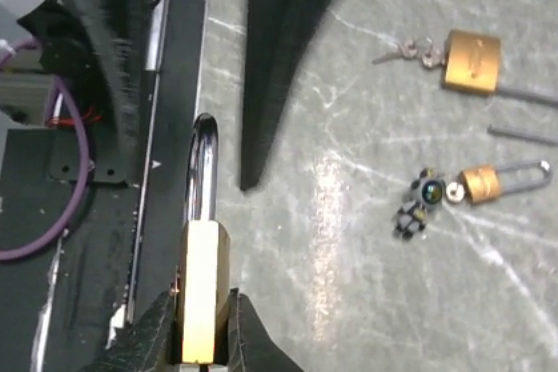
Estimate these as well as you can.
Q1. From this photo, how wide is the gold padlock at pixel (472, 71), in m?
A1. The gold padlock at pixel (472, 71): about 0.049 meters.

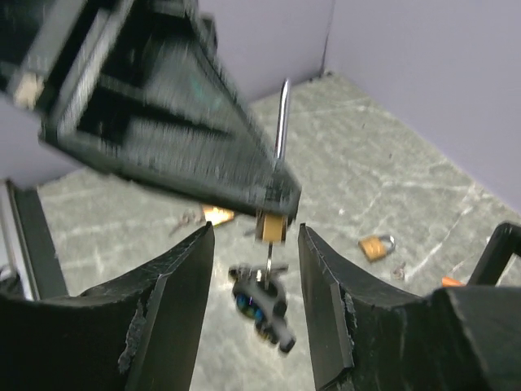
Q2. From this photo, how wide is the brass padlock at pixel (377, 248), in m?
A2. The brass padlock at pixel (377, 248): about 0.037 meters.

